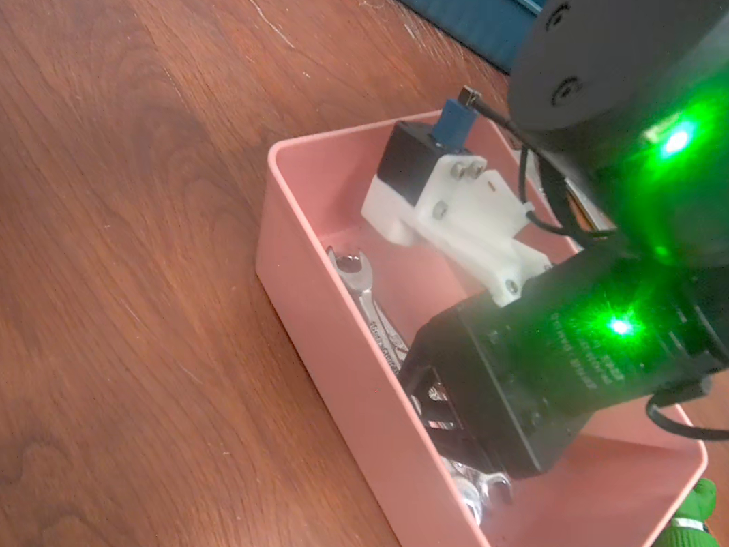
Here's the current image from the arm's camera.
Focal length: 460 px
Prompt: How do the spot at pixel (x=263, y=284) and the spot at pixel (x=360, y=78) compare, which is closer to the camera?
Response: The spot at pixel (x=263, y=284).

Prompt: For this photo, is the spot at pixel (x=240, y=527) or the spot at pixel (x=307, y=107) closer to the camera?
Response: The spot at pixel (x=240, y=527).

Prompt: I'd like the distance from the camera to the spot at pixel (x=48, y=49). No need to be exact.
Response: Approximately 11 inches.

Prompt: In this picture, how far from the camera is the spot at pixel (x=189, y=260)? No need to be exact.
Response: Approximately 10 inches.

